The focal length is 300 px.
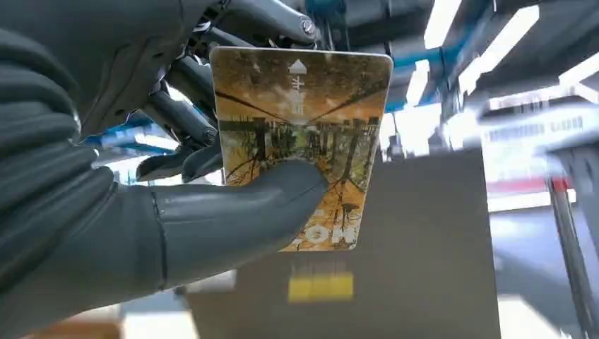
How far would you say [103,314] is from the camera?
0.254 meters

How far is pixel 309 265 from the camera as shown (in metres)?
0.332
